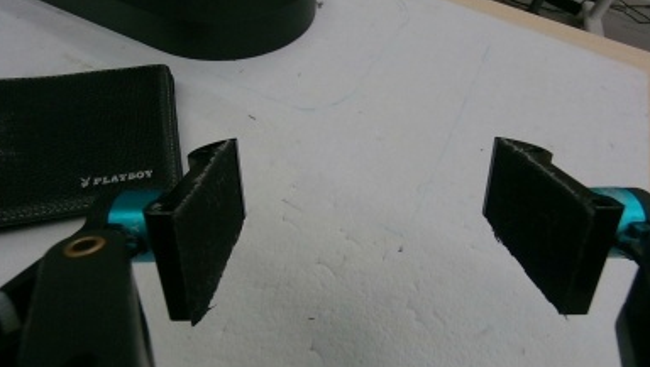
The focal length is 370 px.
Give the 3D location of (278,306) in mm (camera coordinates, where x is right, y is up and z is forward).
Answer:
(-20, -54, 160)

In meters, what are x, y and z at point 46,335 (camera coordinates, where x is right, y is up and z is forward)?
(-0.038, -0.021, 0.051)

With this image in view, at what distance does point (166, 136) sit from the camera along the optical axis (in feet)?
0.655

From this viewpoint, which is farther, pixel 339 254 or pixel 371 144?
pixel 371 144

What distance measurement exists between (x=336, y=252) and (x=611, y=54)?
0.303 metres

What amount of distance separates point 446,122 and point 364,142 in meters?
0.059

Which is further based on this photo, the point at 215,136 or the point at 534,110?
the point at 534,110

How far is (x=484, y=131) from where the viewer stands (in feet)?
0.773

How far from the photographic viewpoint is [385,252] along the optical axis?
0.180 m

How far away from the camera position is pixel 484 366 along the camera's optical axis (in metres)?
0.151

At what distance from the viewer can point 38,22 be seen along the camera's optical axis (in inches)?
10.67

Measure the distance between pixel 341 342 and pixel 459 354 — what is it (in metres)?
0.050

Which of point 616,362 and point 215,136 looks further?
point 215,136

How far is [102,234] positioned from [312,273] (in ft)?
0.359

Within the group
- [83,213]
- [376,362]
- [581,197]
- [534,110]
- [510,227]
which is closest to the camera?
[581,197]

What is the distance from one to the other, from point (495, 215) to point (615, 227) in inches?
1.41

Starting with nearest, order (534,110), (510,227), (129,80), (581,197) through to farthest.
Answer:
(581,197) < (510,227) < (129,80) < (534,110)

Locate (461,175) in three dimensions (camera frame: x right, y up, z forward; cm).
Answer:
(8.0, 0.5, 21.2)

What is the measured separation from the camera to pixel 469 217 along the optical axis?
7.68 inches

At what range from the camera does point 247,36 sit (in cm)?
25.0

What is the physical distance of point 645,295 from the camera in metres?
0.066

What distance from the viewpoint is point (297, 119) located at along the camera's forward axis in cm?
23.0

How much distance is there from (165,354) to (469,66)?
0.879 ft
